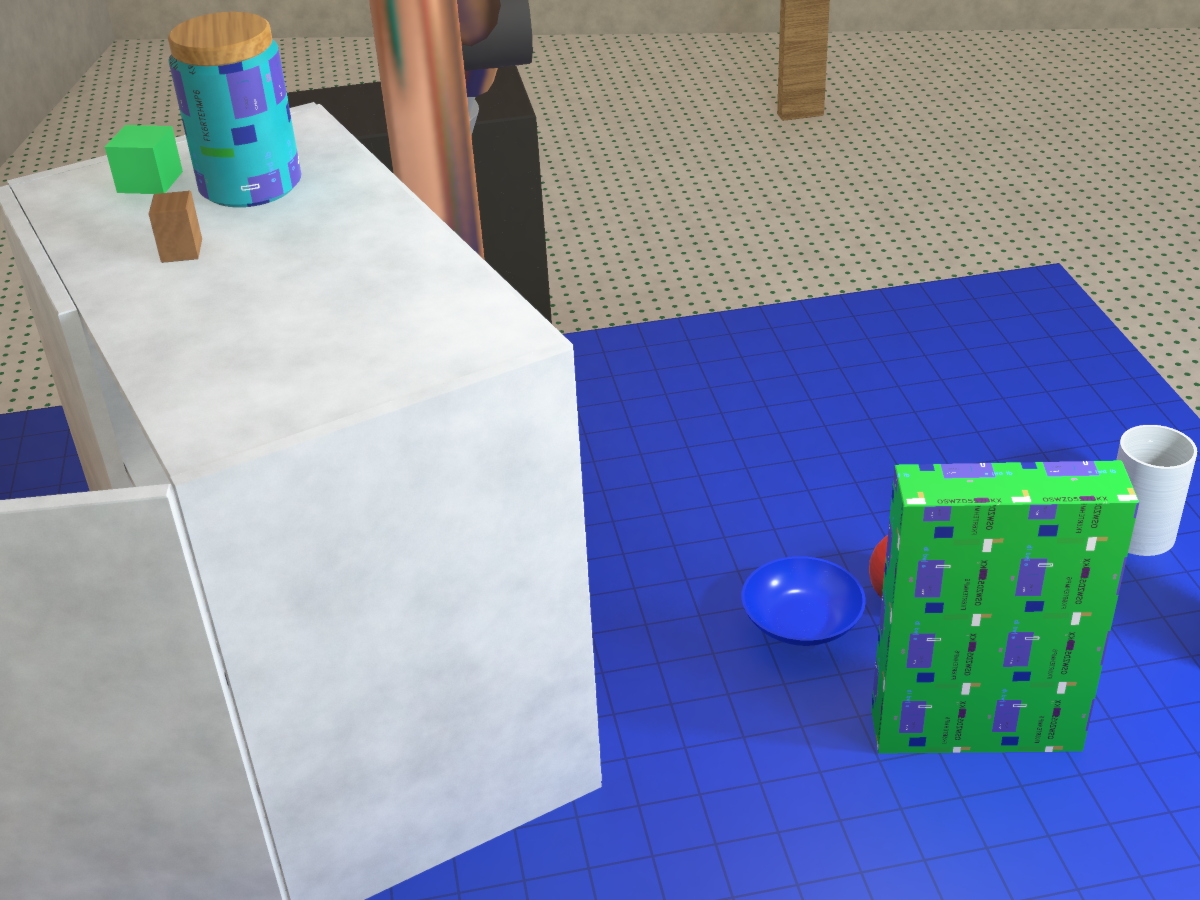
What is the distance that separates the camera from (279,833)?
1.12 metres

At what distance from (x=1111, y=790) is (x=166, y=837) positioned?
783 mm

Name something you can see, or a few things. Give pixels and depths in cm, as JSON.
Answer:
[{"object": "mug", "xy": [1157, 483], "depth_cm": 145.0}, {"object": "jar", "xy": [234, 108], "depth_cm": 115.6}]

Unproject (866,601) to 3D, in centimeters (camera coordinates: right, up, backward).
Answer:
(26.6, -15.1, -147.0)

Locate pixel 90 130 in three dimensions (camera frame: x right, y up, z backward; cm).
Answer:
(-151.3, 94.9, -437.3)

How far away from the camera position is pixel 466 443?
40.00 inches

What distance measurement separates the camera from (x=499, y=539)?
1.08 m

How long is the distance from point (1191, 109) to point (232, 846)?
382.6cm

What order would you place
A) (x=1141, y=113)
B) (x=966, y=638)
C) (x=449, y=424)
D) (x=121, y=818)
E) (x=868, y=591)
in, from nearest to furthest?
(x=449, y=424), (x=121, y=818), (x=966, y=638), (x=868, y=591), (x=1141, y=113)

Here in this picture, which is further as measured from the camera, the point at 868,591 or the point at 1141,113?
the point at 1141,113

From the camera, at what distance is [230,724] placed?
1.03 meters

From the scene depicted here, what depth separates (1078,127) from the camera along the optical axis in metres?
4.09

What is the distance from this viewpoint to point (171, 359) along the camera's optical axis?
3.390ft

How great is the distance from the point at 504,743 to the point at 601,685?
0.21 m

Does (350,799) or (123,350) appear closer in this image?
(123,350)

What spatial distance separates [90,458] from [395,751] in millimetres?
400

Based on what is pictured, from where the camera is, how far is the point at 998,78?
438.1cm

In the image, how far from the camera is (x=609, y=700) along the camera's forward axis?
137.9 cm
